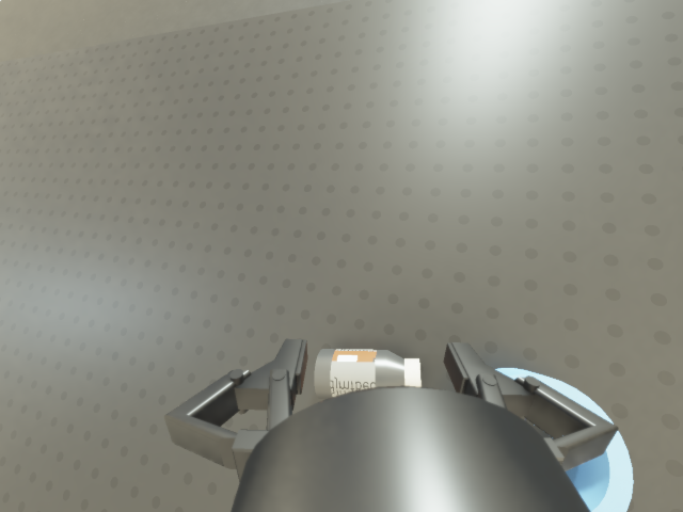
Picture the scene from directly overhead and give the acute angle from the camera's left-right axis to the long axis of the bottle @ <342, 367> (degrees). 0
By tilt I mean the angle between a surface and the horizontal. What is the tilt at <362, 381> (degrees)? 7
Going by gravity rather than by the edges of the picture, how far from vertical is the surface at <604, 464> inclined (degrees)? 1
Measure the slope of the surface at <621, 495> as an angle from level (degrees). 0
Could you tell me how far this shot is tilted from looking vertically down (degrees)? 22
